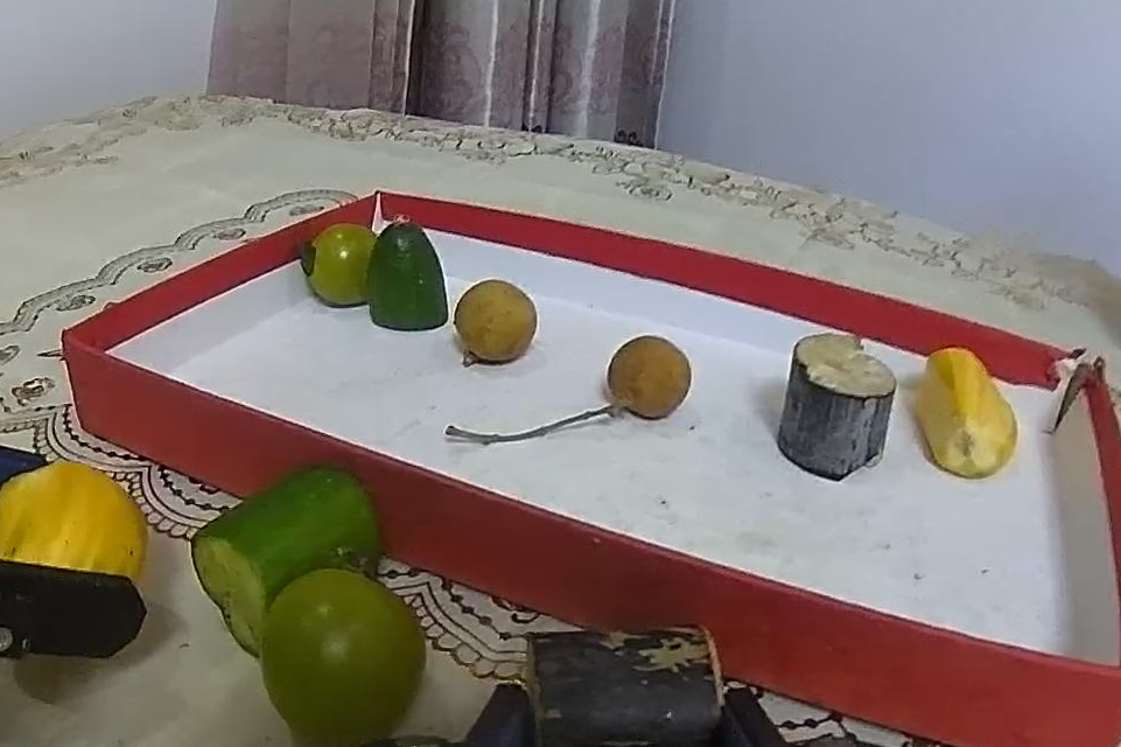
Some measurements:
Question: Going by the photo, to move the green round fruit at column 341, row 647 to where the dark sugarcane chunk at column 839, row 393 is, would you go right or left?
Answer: Right

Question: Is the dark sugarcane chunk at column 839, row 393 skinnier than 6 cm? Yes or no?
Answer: Yes

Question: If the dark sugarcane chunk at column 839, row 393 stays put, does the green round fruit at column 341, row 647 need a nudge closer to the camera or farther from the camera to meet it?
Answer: Farther

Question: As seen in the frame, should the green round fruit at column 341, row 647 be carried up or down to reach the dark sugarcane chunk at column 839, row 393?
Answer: Up

